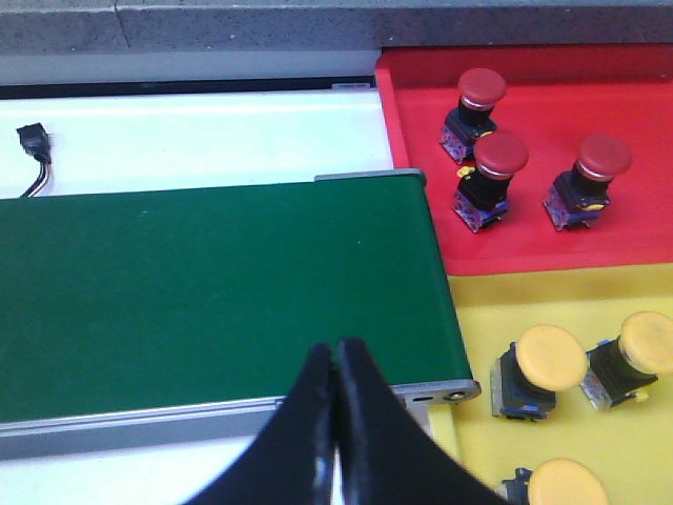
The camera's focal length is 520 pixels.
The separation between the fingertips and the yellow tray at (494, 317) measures 29 cm.
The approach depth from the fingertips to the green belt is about 18 cm.
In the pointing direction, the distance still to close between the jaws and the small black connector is 35 cm.
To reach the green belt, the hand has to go left.
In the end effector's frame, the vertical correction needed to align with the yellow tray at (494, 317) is 12 cm down.
